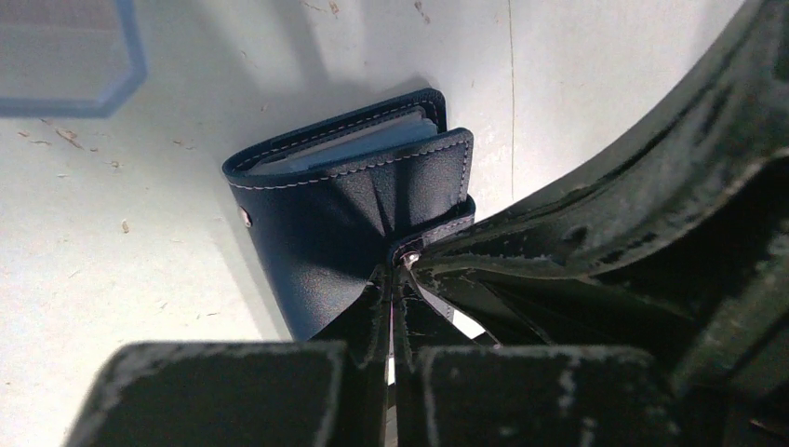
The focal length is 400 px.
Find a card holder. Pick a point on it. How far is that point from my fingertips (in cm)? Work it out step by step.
Where the fingertips would meet: at (393, 275), depth ≈ 14.9 cm
Card holder: at (341, 216), depth ≈ 12.6 cm
Ahead = object depth - fingertip depth = 12.6 - 14.9 = -2.3 cm
Right of the fingertips ≈ -1.6 cm
Down from the fingertips ≈ -2.1 cm
Total distance = sqrt(ahead^2 + right^2 + down^2) = sqrt((-2.3)^2 + (-1.6)^2 + (-2.1)^2) = 3.5 cm
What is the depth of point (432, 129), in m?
0.132
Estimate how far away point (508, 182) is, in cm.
17.5
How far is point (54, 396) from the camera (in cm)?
14.2
